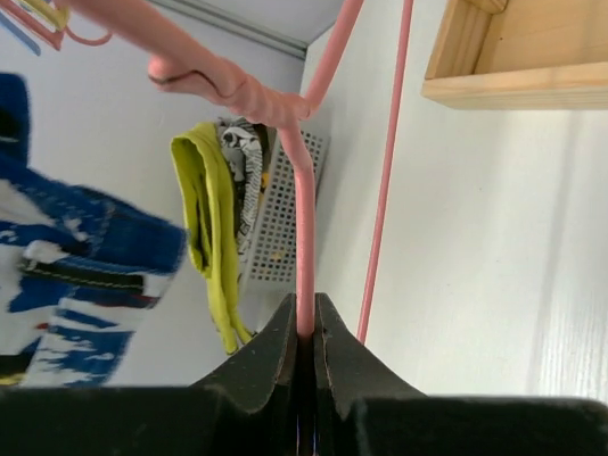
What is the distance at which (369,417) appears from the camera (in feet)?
0.105

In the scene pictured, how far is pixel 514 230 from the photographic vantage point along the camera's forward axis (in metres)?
0.377

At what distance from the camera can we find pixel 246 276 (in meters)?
0.689

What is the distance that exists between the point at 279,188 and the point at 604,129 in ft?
1.486

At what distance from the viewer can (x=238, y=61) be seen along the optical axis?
0.961m

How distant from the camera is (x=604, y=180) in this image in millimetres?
314

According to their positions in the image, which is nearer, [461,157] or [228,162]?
[461,157]

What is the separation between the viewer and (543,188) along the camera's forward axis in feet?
1.175

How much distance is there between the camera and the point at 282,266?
2.387ft

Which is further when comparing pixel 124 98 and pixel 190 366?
pixel 190 366

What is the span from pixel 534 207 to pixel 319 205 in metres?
0.416

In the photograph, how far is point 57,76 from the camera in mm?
826

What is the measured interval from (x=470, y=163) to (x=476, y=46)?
12.0 cm

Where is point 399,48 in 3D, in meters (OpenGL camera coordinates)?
(0.124, 0.234, -0.581)

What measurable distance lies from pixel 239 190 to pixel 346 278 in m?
0.197

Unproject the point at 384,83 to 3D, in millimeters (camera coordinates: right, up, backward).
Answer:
(113, 202, -626)

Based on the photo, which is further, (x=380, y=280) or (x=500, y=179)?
(x=380, y=280)

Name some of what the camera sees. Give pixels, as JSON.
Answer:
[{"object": "thin pale-pink wire hanger", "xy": [304, 215]}]
